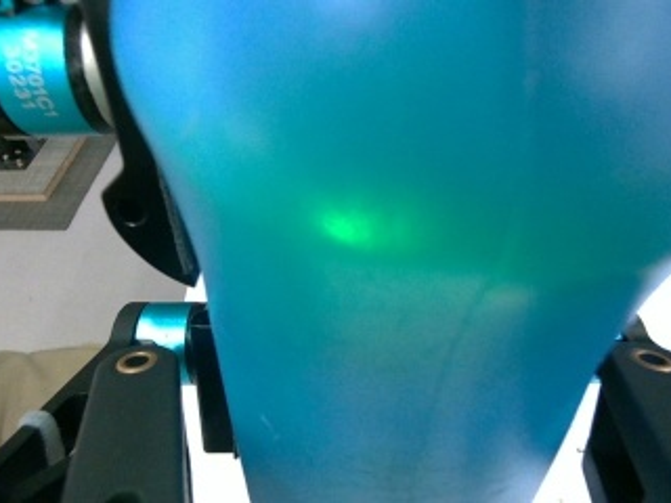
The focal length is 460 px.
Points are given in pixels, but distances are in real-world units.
1. how far away is the point at [55, 309] from the point at [97, 139]
Say it as you would aloud.
Seventy-eight centimetres.
2. Roughly how far is the point at [636, 359] from the point at [53, 304] in the actual scene? Say it as you would aloud.
One hundred thirty-three centimetres.
3. The point at [53, 304] vs the point at [55, 225], which is nearer the lens?
The point at [53, 304].
4. What's the depth to the point at [66, 141]? Say it as you would aloud.
One hundred sixty centimetres.
5. Quick one: depth of the point at [97, 139]? Say it as you would aloud.
One hundred sixty-five centimetres.
6. How much distance separates the camera from the point at [55, 309]? Say it as you would aloud.
One hundred thirteen centimetres.
